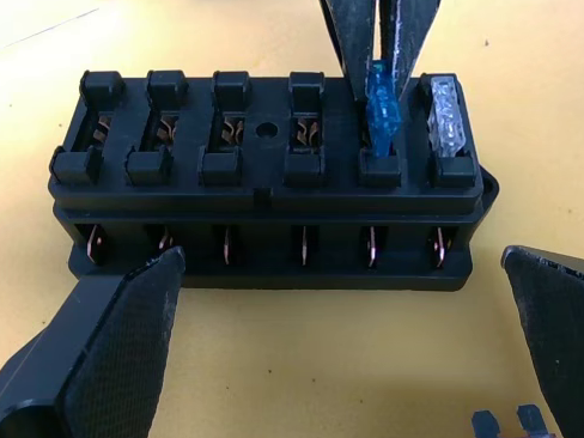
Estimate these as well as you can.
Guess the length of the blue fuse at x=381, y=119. 20 millimeters
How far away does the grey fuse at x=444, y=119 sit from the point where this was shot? 94 millimeters
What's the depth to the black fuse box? 98 millimeters
